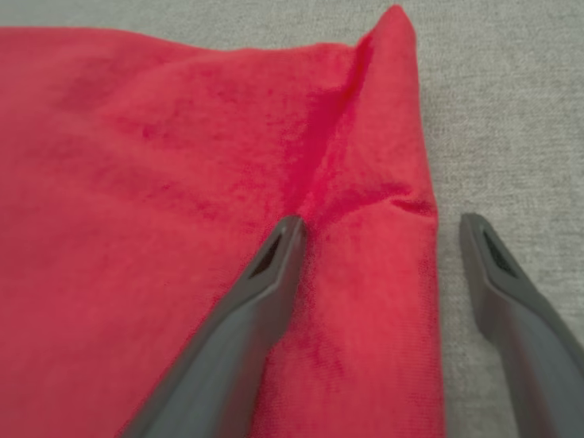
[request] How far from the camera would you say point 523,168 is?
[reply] Roughly 10.1 centimeters from the viewpoint.
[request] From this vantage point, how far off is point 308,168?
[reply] About 11.3 centimeters from the camera.
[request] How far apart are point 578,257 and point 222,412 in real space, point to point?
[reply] They're about 8.4 centimeters apart.
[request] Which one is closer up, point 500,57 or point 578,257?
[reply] Closer: point 578,257
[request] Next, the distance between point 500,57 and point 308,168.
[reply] That's roughly 8.2 centimeters.
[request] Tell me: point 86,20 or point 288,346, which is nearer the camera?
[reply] Point 288,346 is in front.
